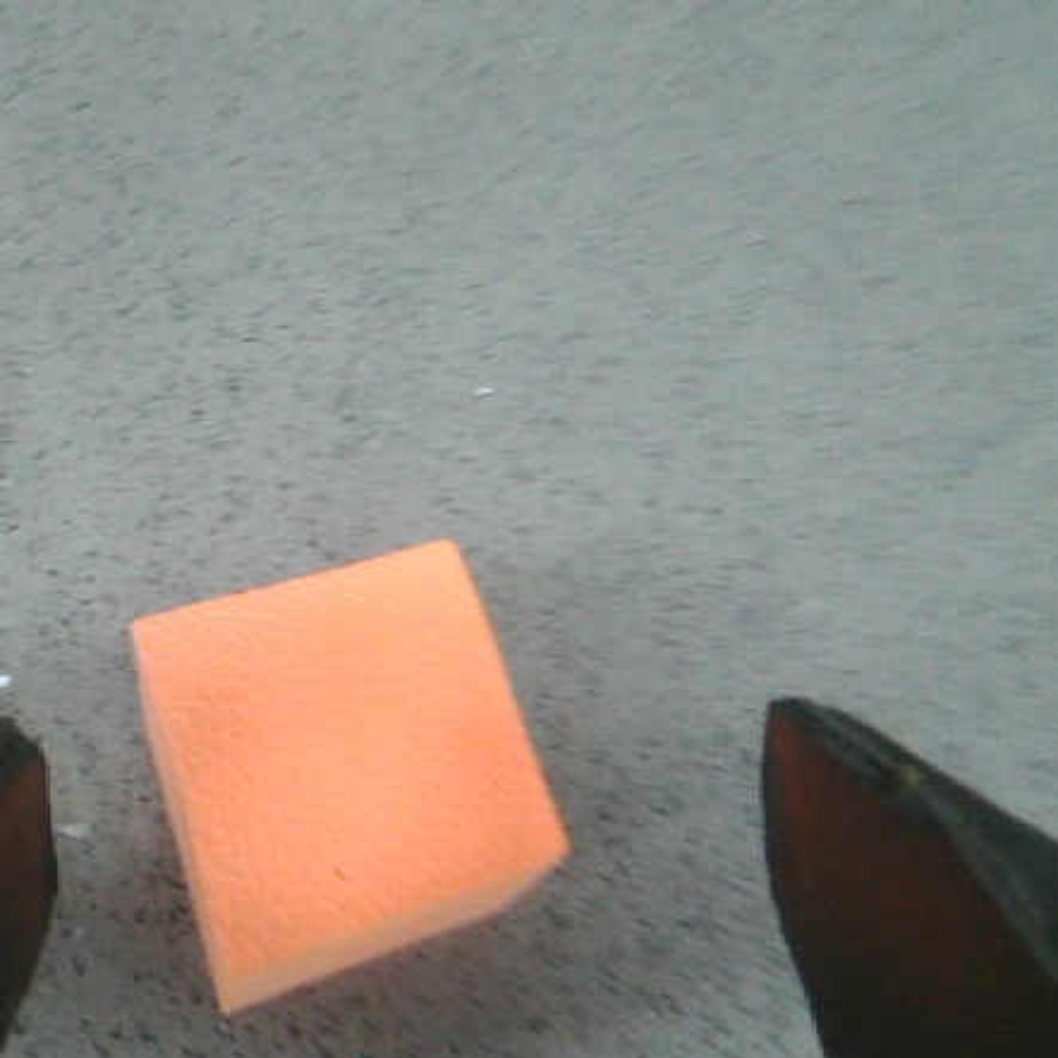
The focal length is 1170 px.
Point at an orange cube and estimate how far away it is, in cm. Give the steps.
Location: (362, 807)
Edges: (302, 577), (399, 943)
Span in the image = sqrt((399 - 302)^2 + (943 - 577)^2) = 379 px
Actual span: about 6.2 cm
Depth = focal length * actual span / span in the image = 1170 * 6.2 / 379 = 19.1 cm
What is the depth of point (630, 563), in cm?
28.6
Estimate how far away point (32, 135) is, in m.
0.318
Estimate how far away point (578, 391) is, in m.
0.307
